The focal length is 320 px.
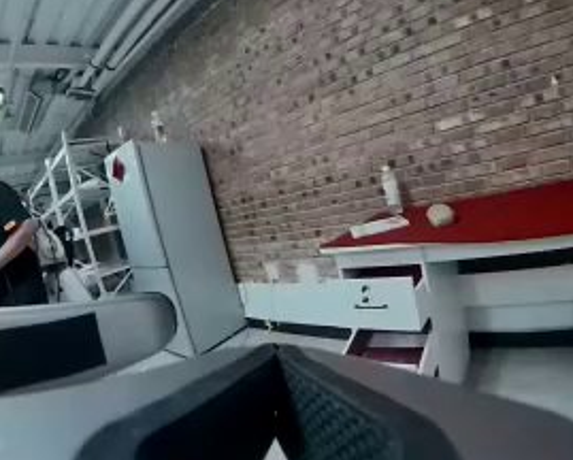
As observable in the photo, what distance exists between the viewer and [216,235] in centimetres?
233.3

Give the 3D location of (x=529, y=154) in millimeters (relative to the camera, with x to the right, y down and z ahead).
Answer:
(1015, -287, 1133)

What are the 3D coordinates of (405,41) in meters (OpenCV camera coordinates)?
(0.567, -0.867, 1.294)

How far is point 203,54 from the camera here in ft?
6.869

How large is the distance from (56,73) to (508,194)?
4.208 meters

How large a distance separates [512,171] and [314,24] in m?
1.251

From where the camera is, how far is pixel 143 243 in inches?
81.25

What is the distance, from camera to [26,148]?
438.2 cm

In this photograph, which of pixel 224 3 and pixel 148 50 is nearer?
pixel 224 3

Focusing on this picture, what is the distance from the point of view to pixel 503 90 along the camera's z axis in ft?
3.670

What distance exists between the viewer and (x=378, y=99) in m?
1.461

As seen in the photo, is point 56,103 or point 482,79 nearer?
point 482,79

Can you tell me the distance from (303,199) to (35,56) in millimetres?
2853

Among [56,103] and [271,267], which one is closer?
[271,267]

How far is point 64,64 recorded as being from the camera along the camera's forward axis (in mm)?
2498

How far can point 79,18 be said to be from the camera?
7.083 ft

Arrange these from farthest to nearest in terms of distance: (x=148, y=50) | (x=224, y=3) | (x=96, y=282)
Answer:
(x=96, y=282) > (x=148, y=50) > (x=224, y=3)

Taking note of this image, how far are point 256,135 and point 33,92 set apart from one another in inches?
109.41

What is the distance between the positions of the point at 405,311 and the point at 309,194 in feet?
3.435

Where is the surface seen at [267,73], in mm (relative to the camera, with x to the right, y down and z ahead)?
(-116, -955, 1812)

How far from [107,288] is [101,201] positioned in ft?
3.068

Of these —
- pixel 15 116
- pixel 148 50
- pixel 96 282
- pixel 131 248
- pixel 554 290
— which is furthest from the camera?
pixel 15 116

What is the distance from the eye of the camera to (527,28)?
97.3 cm
